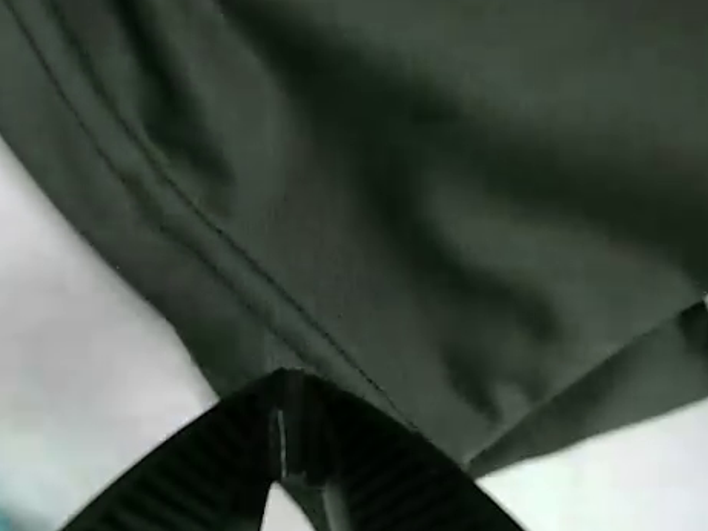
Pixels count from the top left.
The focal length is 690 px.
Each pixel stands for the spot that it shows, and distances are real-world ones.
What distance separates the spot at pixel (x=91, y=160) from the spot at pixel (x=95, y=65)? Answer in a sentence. It's about 0.7 inches.
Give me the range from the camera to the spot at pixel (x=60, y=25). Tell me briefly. Depth: 4.8 inches.
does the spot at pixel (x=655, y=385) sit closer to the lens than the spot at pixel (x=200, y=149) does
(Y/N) N
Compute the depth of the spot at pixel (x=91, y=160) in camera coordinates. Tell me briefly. Roughly 5.2 inches.
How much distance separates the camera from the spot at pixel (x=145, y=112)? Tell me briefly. 5.1 inches from the camera.
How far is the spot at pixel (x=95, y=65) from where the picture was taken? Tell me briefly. Roughly 5.0 inches.
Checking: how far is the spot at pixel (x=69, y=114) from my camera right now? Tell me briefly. Somewhere near 5.0 inches.
